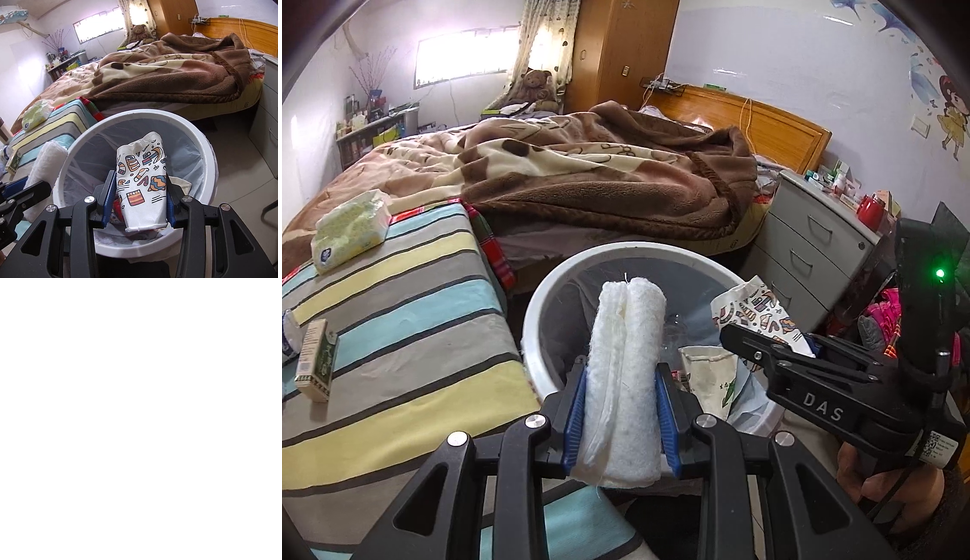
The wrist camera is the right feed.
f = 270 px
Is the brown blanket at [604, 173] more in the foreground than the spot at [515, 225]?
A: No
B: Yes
A

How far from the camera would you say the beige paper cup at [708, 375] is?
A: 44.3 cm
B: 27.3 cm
B

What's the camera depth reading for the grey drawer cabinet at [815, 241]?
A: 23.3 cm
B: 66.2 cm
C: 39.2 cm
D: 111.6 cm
B

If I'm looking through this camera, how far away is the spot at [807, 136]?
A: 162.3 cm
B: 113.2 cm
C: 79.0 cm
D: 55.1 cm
C

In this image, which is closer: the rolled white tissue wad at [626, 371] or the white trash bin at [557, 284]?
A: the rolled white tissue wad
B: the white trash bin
A

